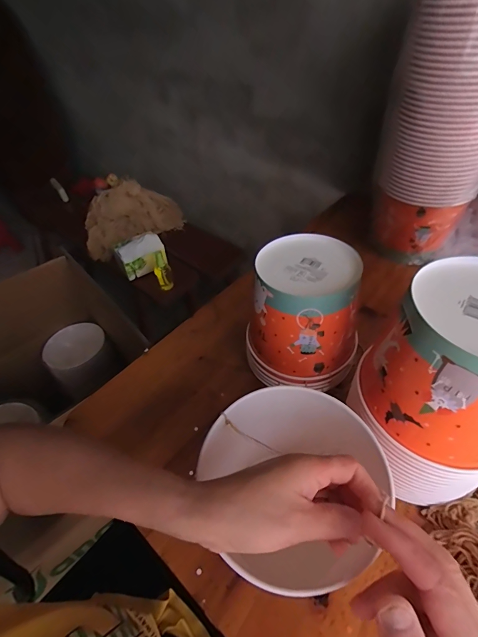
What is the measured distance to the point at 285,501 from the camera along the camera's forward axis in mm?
219

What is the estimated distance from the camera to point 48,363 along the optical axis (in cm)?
88.8

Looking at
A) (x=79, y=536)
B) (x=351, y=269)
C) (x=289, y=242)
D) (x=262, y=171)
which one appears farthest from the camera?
(x=262, y=171)

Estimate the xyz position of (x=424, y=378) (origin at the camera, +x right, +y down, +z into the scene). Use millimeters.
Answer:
(152, 49, 273)

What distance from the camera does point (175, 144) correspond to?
1.167 metres

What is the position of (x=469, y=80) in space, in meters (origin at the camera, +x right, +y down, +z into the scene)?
(0.301, -0.311, 0.435)

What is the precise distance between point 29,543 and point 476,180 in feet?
3.186

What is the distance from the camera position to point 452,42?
1.392ft

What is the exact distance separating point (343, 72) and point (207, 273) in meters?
0.592

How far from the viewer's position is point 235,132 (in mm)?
1230

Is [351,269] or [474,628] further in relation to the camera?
[351,269]

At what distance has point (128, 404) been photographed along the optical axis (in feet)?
1.594

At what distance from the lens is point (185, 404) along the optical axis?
49.1cm

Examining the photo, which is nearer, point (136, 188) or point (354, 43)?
point (354, 43)

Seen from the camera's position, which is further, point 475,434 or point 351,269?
point 351,269

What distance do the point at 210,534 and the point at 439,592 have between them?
13.2 centimetres

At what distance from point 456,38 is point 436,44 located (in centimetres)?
2.6

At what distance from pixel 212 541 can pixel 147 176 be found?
1.245 m

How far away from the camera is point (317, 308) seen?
0.382m

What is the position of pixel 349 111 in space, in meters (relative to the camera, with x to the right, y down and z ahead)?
(0.257, -0.483, 0.778)

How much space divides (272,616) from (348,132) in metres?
0.913

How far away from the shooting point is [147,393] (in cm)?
49.2

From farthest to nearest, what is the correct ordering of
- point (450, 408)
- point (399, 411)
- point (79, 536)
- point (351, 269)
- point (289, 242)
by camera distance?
point (79, 536), point (289, 242), point (351, 269), point (399, 411), point (450, 408)
